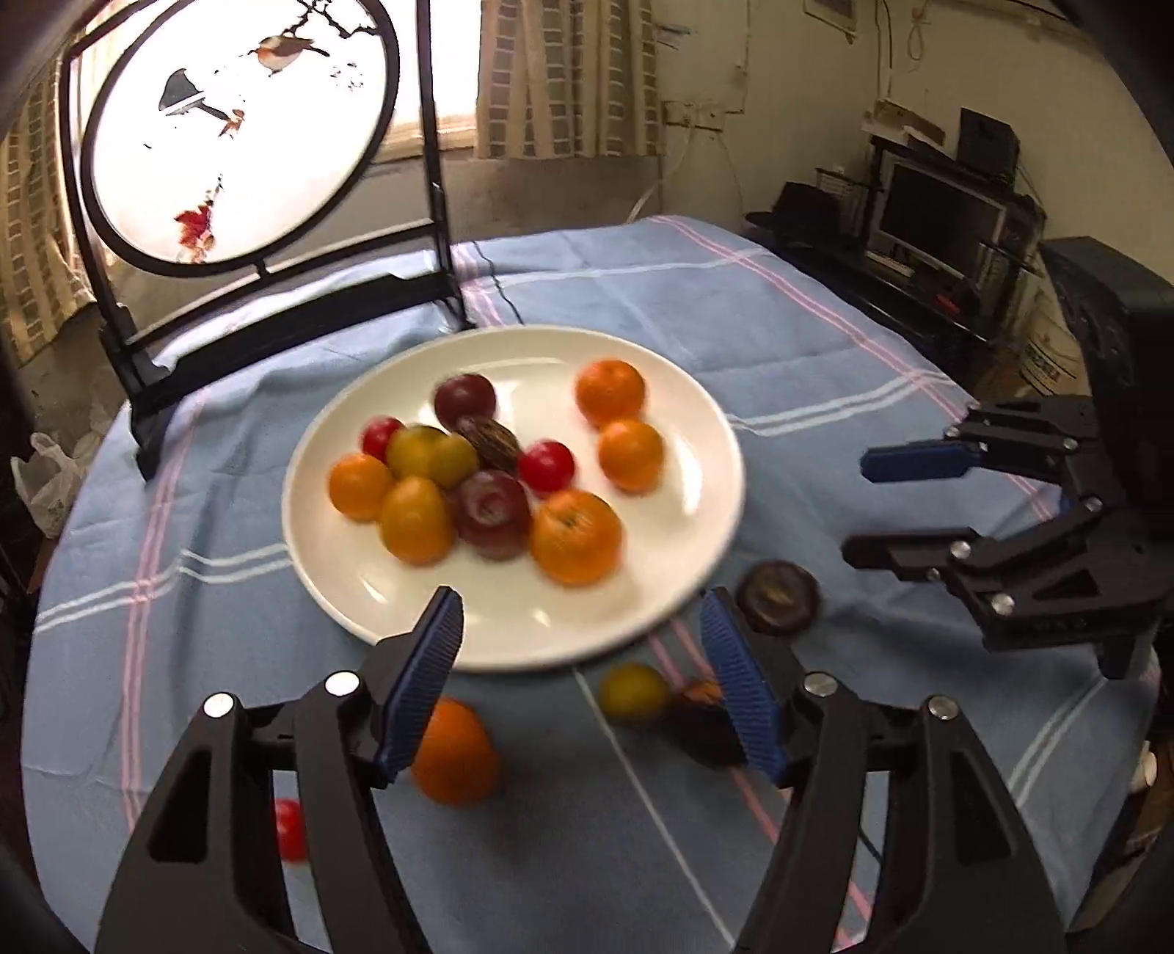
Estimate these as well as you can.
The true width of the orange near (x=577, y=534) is 4.0 cm.
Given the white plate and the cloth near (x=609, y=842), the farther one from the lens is the white plate.
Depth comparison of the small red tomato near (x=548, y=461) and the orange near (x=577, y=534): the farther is the small red tomato.
